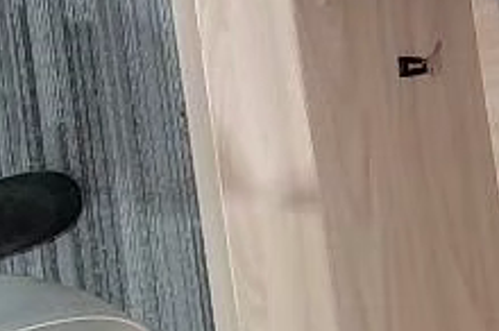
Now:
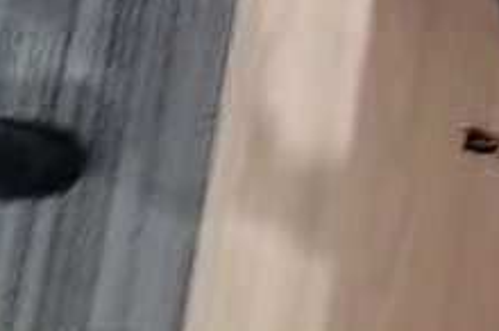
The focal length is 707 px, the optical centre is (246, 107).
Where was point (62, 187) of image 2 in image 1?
[71, 222]
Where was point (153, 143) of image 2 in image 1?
[136, 157]
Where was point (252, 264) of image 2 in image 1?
[255, 233]
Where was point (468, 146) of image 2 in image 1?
[404, 72]
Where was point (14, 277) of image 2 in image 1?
hidden
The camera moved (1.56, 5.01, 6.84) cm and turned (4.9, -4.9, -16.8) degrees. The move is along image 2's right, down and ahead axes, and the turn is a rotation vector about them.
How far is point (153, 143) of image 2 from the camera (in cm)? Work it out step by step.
Match in image 1: (136, 157)
Lens distortion: small
With the camera's turn undone = (136, 157) rotated by (-4.9, 4.9, 16.8) degrees = (177, 191)
Shift in y = 191 - 143 = 48 px
Pixels from centre = 191 - 107 = 84 px
Depth = (focal length * move down - pixels from centre * move ahead) / shift = (707 * 5.01 - 84 * 6.84) / 48 = (3542.07 - 574.56) / 48 = 2967.51 / 48 = 61.8 cm
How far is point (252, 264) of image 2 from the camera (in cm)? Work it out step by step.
Match in image 1: (255, 233)
Lens distortion: small
With the camera's turn undone = (255, 233) rotated by (-4.9, 4.9, 16.8) degrees = (269, 302)
Shift in y = 302 - 264 = 38 px
Pixels from centre = 302 - 107 = 195 px
Depth = (focal length * move down - pixels from centre * move ahead) / shift = (707 * 5.01 - 195 * 6.84) / 38 = (3542.07 - 1333.8) / 38 = 2208.27 / 38 = 58.1 cm
